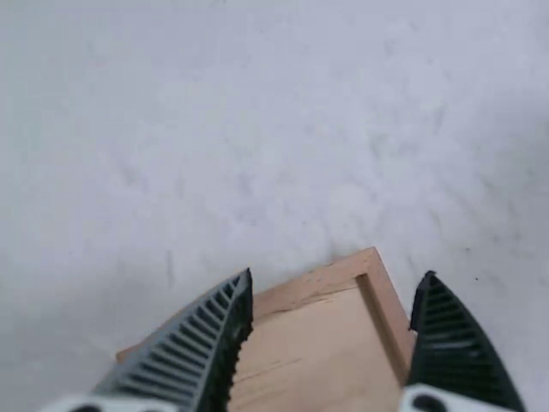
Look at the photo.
Question: what is distance of point (542, 88) to the camera
Give it in cm. Reply in plain English.
Answer: About 21.7 centimetres from the camera.

Question: Depth estimate for point (19, 178), please. Give it in cm. Reply in plain English.
Answer: Roughly 17.8 centimetres.

Question: Report the depth value at point (39, 312). Give it in cm. Reply in plain English.
Answer: Looks like 16.5 centimetres.

Question: How far is point (172, 85) from me, looking through this camera? Give it in cm. Reply in plain English.
Answer: Point (172, 85) sits about 19.6 centimetres away.

Question: Tell me the distance between the camera and point (289, 294). Give it in cm. Reply in plain English.
Answer: Somewhere near 17.6 centimetres.

